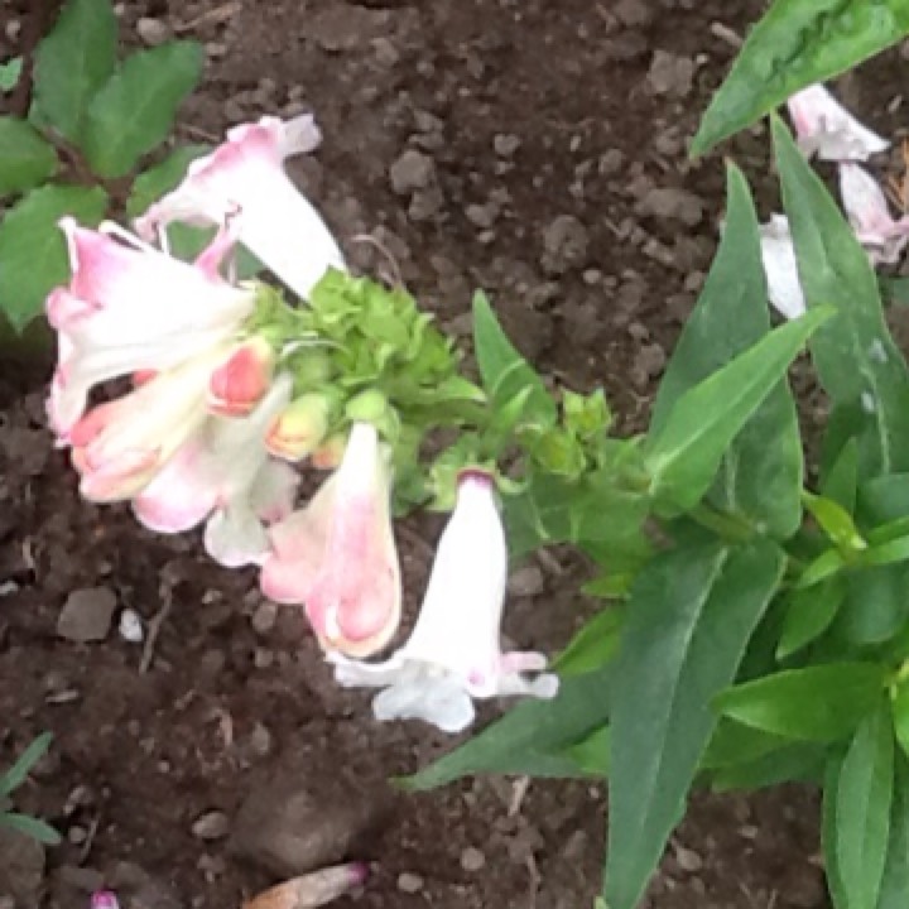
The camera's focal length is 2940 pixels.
**Question:** What is the distance between the camera and the flower cluster near 279,419 (cm)? Number only.
**Answer:** 44.8

**Question:** Distance between the pink-tinged flower near 455,628 and the narrow pointed leaf near 712,349 please
Use cm. Number only.
**Answer:** 9.9

**Question:** The pink-tinged flower near 455,628 is how far from the camera (cm)? Number only.
**Answer:** 46.5

**Question:** Is it more than 30 cm from the camera to the narrow pointed leaf near 712,349?
**Answer:** yes

**Question:** Relative to the unopened bud near 241,379, how far back does the spot at pixel 374,111 sit (cm)? Number only.
**Answer:** 35.9

